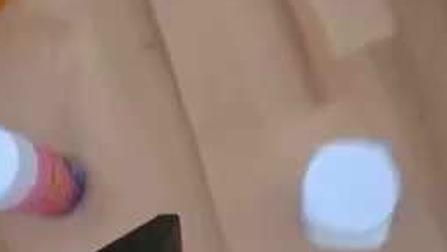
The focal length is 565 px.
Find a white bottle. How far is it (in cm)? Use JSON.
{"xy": [347, 192], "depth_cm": 23.2}
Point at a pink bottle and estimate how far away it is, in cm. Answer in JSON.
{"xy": [14, 171], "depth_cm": 25.9}
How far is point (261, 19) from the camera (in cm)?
34.6
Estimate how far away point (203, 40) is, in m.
0.347
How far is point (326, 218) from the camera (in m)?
0.230
